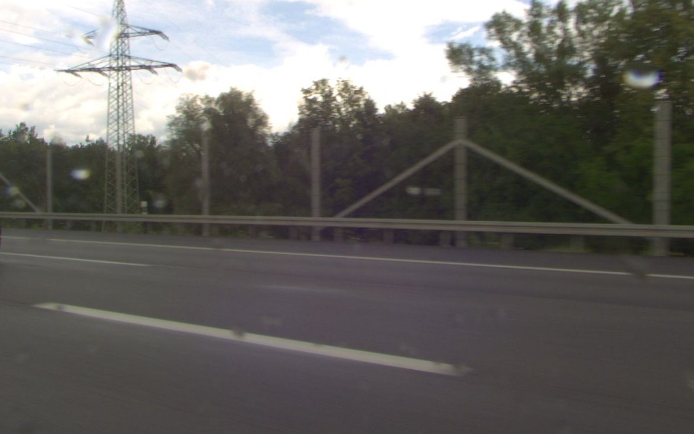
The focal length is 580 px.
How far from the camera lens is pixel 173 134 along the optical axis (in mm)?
48944

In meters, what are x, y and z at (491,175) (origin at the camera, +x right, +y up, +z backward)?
(9.76, 2.74, -39.55)

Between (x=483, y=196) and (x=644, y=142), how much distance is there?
10.4 metres

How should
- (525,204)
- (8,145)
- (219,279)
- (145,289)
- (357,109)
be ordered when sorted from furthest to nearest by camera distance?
(8,145) → (357,109) → (525,204) → (219,279) → (145,289)

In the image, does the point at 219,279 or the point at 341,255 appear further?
the point at 341,255

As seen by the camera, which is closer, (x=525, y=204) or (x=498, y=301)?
(x=498, y=301)

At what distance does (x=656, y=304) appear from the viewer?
8.30 meters

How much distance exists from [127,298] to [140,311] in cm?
118

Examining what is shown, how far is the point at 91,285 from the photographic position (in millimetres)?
9915

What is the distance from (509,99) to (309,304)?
125 feet

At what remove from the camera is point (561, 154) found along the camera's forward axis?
39.6m

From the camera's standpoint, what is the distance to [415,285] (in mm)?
9924

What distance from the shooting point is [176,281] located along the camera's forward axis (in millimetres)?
10193

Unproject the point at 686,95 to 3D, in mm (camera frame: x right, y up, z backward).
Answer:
(20628, 7125, -35584)

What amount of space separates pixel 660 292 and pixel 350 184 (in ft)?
141

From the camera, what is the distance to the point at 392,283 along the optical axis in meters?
10.1

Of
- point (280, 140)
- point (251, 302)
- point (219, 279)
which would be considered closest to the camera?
point (251, 302)

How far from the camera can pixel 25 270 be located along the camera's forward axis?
11.9 m

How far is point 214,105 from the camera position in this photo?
52.7m

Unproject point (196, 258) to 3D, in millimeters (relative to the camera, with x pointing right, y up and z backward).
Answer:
(-3663, -960, -14170)

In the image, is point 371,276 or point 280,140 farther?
point 280,140

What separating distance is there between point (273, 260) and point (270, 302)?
5.54 metres

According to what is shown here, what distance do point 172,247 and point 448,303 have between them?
11690 mm
